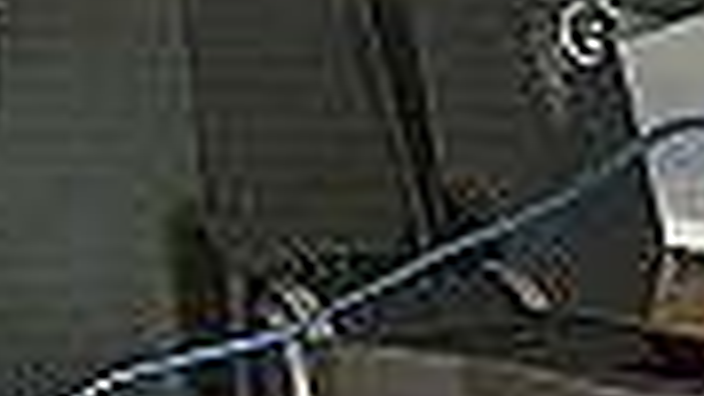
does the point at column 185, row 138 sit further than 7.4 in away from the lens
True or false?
true
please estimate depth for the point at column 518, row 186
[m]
0.603 m
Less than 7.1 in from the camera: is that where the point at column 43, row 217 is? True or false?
false
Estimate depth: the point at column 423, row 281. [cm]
43.8 cm
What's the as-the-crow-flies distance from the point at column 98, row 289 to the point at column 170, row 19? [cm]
18.7 cm
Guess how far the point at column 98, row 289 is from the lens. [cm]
40.8 cm
